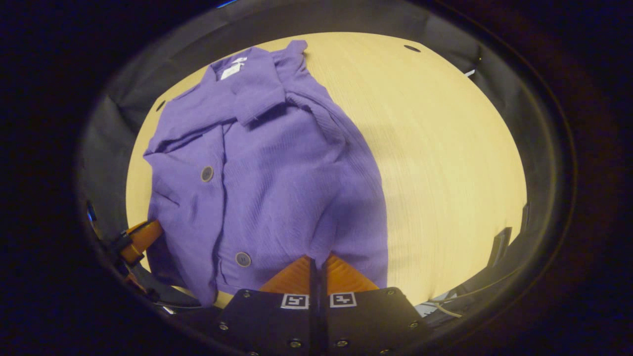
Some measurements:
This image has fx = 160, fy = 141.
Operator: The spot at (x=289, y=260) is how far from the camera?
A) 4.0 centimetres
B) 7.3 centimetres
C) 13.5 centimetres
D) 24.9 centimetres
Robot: C
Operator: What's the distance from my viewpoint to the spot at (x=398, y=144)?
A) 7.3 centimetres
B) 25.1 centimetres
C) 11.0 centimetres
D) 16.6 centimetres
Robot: D
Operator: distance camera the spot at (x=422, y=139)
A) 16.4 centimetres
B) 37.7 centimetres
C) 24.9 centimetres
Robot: A
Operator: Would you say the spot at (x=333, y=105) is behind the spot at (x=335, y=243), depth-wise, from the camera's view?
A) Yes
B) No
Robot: A
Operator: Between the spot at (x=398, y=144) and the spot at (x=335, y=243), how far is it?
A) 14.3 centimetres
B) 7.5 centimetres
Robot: A
